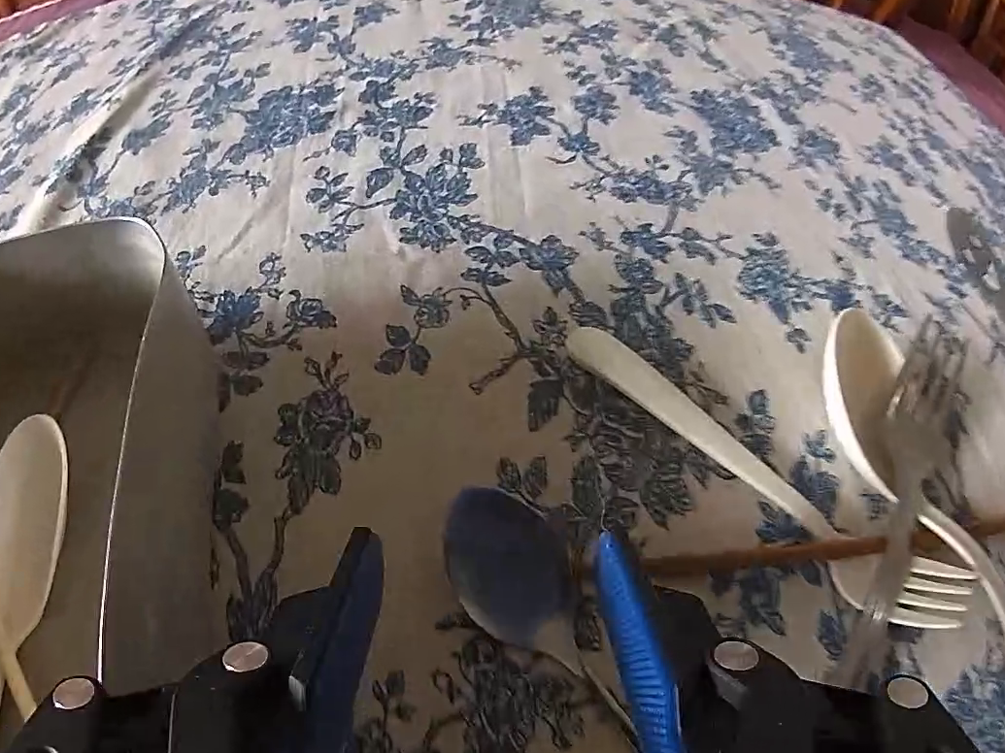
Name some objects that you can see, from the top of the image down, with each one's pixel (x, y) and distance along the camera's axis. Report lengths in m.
1. metal fork: [921, 402], 0.187 m
2. metal spoon: [509, 570], 0.136 m

